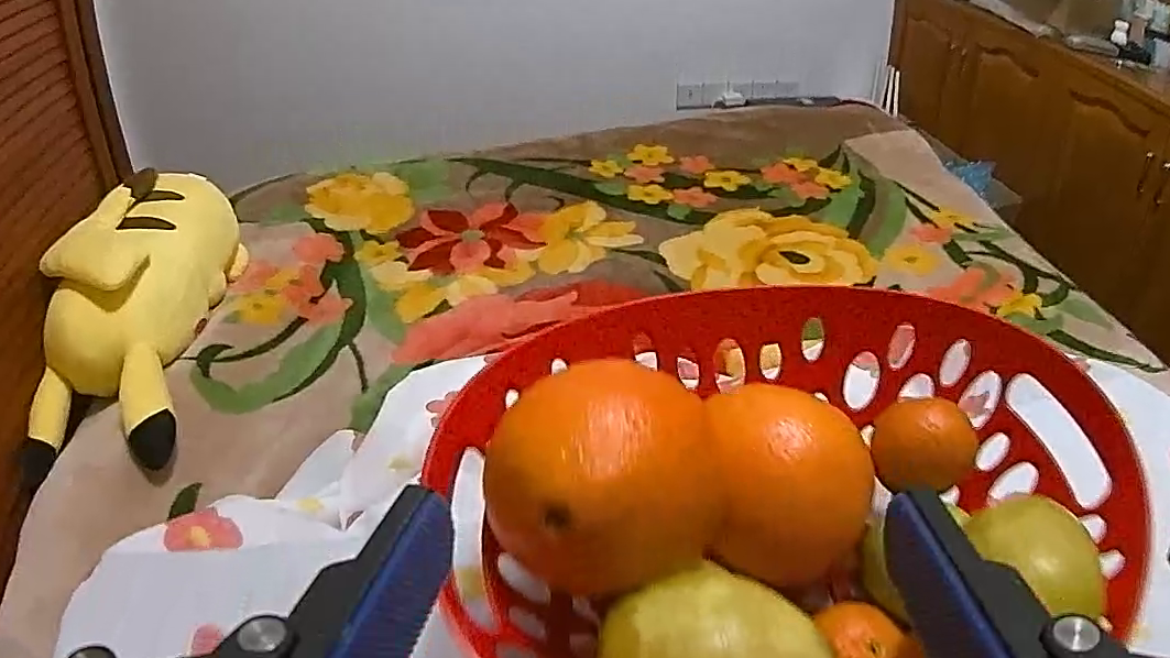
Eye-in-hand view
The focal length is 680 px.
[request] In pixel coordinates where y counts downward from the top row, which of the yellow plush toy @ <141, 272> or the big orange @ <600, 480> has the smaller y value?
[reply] the yellow plush toy
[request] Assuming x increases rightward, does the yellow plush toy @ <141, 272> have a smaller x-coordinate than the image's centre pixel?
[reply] yes
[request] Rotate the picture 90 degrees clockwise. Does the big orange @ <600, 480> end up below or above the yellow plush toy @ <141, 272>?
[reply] below
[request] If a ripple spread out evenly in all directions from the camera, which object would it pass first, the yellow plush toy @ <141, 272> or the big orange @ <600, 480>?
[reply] the big orange
